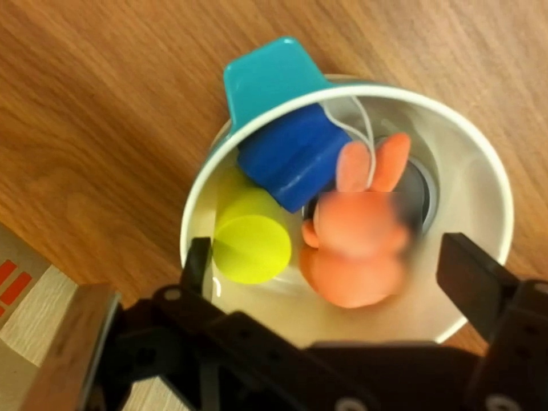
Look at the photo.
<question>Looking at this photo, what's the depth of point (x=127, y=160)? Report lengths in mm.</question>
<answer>206 millimeters.</answer>
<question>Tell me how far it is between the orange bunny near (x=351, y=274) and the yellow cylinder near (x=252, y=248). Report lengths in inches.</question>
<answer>They're about 2.1 inches apart.</answer>
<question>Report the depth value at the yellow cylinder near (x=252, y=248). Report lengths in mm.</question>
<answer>That's 159 millimeters.</answer>
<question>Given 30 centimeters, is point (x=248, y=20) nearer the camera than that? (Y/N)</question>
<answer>Y</answer>
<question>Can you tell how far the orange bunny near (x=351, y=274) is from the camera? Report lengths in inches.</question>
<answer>Around 7.4 inches.</answer>
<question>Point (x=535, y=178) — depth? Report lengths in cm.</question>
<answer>Around 22.4 centimeters.</answer>
